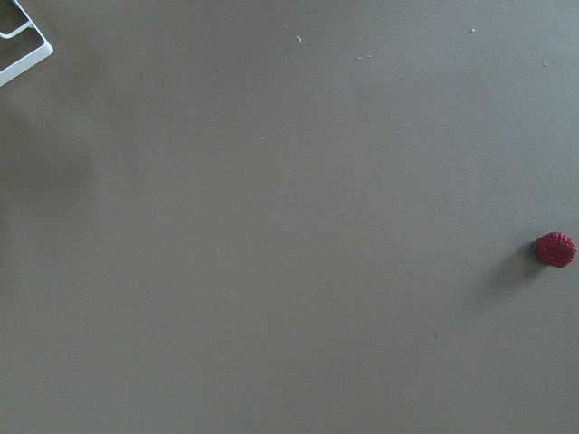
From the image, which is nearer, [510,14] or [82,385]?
[82,385]

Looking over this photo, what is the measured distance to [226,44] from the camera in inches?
15.44

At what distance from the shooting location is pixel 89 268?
352 millimetres

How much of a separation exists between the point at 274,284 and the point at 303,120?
15.2 cm

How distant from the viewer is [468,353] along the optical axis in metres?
0.371

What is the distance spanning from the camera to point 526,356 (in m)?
0.376

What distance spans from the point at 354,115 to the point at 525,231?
0.193 metres

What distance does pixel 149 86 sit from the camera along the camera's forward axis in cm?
38.0

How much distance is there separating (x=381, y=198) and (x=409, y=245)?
0.162 feet

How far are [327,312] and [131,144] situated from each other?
226mm

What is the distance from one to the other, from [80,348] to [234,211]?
0.168 metres

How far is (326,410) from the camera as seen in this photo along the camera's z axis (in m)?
0.354

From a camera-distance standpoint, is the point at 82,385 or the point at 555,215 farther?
the point at 555,215

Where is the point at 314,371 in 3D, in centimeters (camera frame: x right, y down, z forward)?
(2.1, 12.9, 35.7)

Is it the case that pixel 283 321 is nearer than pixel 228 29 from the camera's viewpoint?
Yes

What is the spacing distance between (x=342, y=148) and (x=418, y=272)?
0.132 metres

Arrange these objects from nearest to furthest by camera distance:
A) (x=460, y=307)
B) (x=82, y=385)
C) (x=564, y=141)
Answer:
(x=82, y=385)
(x=460, y=307)
(x=564, y=141)

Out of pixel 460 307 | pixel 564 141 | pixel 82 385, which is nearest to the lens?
pixel 82 385

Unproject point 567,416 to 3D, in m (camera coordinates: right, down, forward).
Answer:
(0.247, 0.175, 0.371)

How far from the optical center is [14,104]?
36.6 centimetres

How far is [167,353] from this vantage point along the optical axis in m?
0.349

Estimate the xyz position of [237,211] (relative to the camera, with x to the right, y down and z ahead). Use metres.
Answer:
(-0.046, -0.007, 0.371)

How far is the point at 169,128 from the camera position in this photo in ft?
1.233
